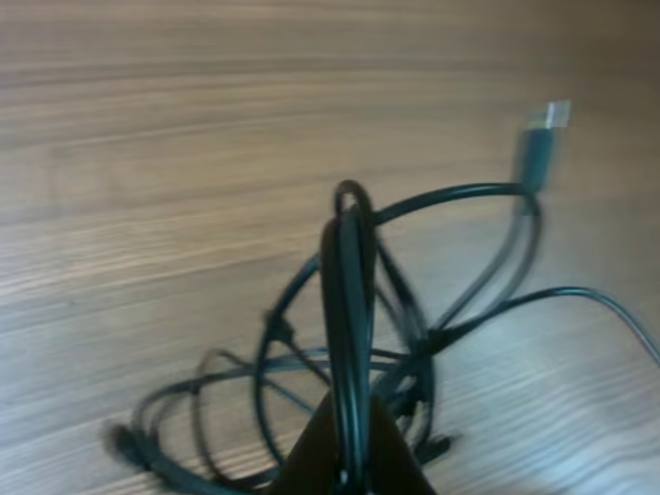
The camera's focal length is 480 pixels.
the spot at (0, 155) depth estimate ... 0.324 meters
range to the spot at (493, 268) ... 0.421 meters
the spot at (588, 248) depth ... 0.462 meters
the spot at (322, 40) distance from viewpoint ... 0.427 meters
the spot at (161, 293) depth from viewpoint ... 0.332 meters
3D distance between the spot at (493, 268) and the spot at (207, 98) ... 0.280 meters
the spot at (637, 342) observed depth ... 0.451 meters
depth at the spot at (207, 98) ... 0.379 meters
